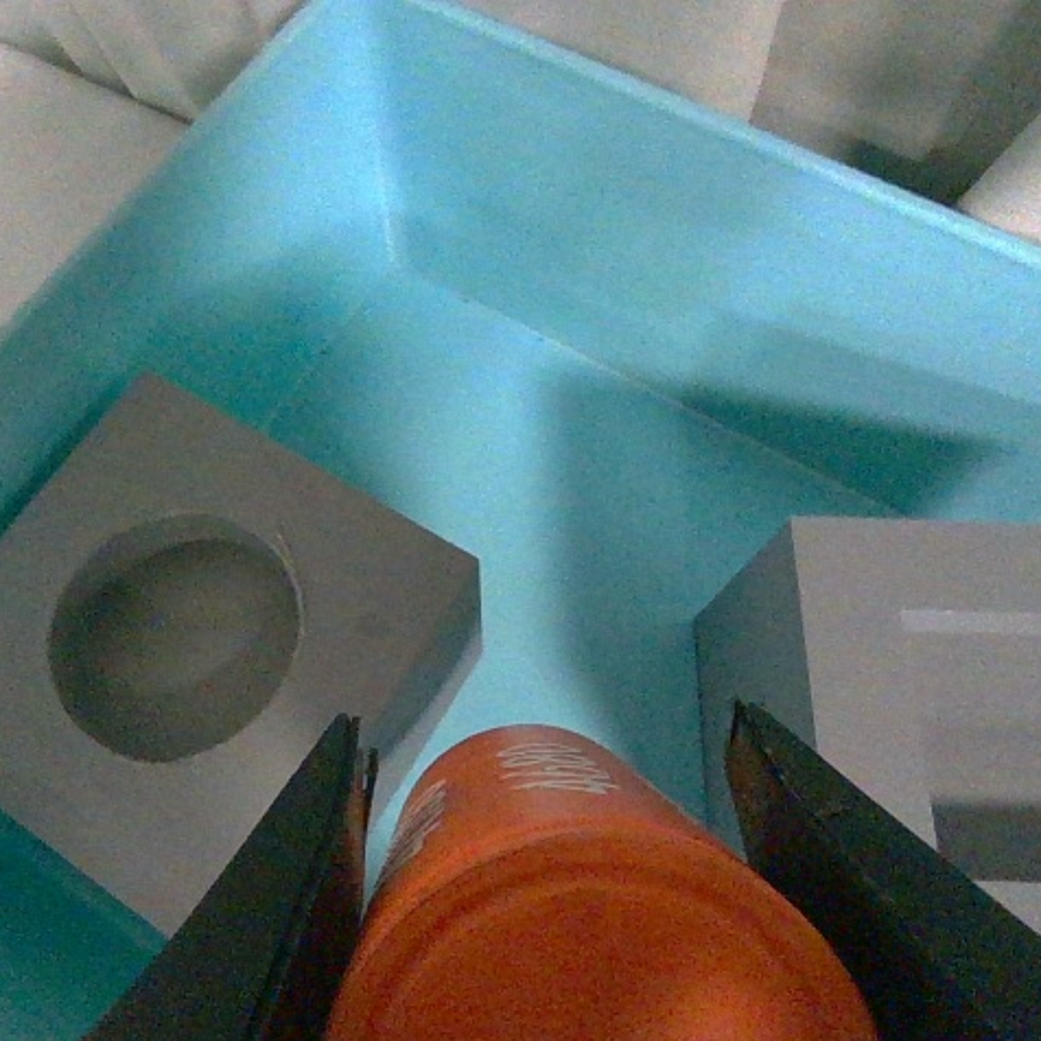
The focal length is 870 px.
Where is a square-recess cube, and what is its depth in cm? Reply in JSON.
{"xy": [963, 722], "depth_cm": 17.0}
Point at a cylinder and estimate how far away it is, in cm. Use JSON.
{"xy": [580, 941], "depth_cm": 6.9}
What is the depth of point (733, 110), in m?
0.212
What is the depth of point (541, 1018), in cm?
6.8
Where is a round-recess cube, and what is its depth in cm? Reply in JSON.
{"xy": [176, 657], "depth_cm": 18.4}
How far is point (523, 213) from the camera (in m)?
0.245
